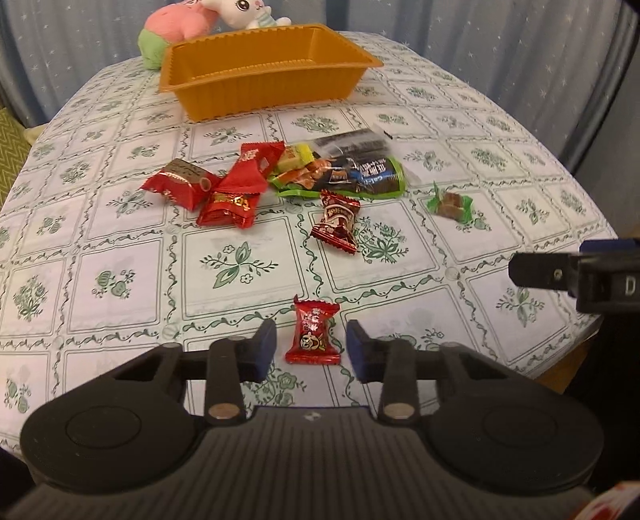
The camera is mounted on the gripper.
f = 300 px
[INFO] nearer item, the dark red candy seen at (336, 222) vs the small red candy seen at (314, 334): The small red candy
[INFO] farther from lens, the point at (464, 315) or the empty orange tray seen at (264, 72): The empty orange tray seen at (264, 72)
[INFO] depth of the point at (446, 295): 19.8 cm
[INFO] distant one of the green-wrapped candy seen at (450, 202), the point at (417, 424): The green-wrapped candy seen at (450, 202)
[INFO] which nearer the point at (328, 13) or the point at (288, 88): The point at (288, 88)
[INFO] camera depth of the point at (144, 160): 27.9 cm
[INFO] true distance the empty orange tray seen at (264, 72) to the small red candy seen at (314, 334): 27.3 cm
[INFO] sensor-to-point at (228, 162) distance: 27.7 cm
